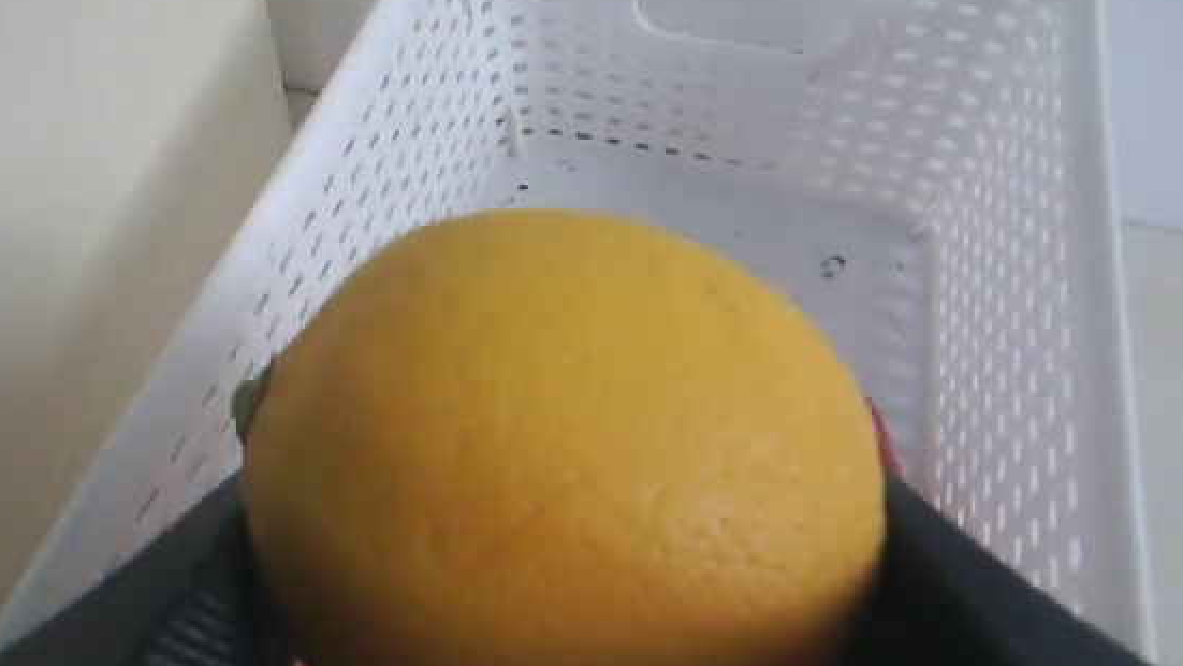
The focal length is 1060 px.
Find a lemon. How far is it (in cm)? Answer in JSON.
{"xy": [563, 465], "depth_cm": 8.2}
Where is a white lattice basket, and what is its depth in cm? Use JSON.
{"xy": [950, 102], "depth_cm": 26.5}
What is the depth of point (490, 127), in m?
0.30
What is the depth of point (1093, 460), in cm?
16.1
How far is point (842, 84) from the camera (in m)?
0.27
